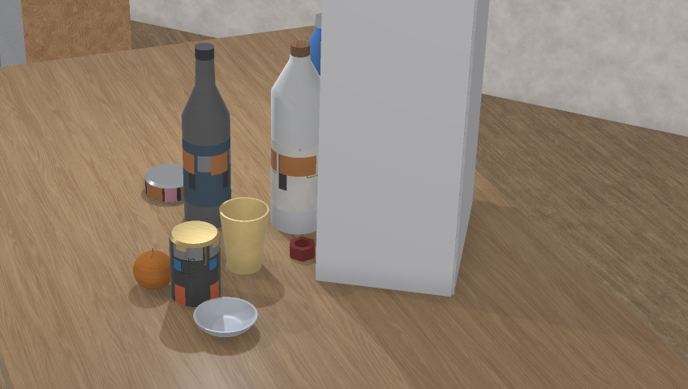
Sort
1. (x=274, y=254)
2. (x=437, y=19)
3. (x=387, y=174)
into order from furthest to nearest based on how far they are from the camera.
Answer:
(x=274, y=254) → (x=387, y=174) → (x=437, y=19)

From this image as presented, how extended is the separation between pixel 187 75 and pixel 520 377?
3.712 ft

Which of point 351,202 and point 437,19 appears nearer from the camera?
point 437,19

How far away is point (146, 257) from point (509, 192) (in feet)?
7.087

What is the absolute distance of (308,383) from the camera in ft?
6.101

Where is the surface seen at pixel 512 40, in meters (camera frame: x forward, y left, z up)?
(4.523, -0.553, 0.505)

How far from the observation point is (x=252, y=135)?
8.256 ft

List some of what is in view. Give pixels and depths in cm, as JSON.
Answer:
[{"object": "nut", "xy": [302, 249], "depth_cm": 212.9}, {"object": "can", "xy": [195, 262], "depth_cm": 197.0}]

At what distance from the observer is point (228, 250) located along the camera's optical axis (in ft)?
6.837

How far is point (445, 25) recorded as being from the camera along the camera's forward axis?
1.859 meters

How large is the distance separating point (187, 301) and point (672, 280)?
1.969m

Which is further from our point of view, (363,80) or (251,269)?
(251,269)

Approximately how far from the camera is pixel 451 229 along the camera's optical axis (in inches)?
78.98

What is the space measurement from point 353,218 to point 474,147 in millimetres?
265

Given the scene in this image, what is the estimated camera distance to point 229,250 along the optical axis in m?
2.082

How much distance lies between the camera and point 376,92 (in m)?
1.924

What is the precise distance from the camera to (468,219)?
2.249 m

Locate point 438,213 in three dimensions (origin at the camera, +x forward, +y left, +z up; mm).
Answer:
(1997, -137, -28)
